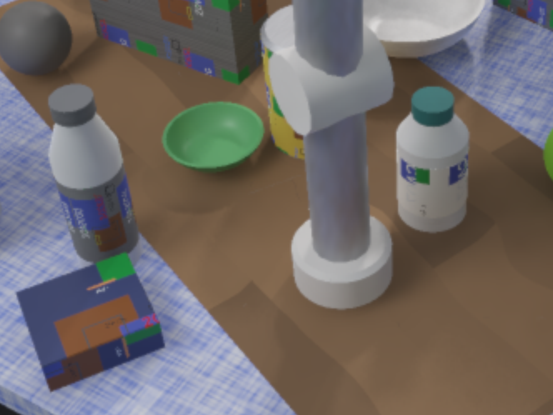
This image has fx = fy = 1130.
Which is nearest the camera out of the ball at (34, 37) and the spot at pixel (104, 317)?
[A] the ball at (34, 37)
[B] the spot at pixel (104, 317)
[B]
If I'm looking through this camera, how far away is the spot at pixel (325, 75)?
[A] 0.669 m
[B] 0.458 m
[A]
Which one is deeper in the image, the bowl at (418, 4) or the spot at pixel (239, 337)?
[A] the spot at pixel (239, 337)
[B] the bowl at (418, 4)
[B]
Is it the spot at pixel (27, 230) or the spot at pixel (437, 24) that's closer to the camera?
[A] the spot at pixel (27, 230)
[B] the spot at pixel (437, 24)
[A]
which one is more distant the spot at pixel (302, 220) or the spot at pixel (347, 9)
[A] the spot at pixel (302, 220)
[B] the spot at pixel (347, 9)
[A]
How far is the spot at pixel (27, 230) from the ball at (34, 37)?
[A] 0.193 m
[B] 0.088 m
[A]
